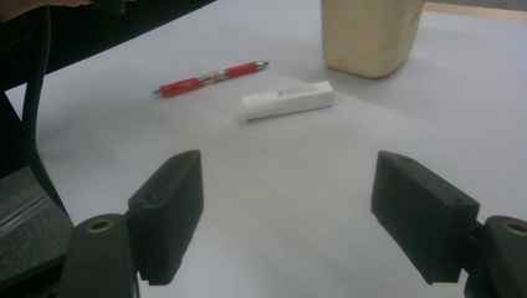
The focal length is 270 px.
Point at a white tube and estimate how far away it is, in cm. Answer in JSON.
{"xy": [286, 98], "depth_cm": 25.8}
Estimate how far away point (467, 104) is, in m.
0.244
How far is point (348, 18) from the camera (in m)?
0.258
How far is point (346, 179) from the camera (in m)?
0.207
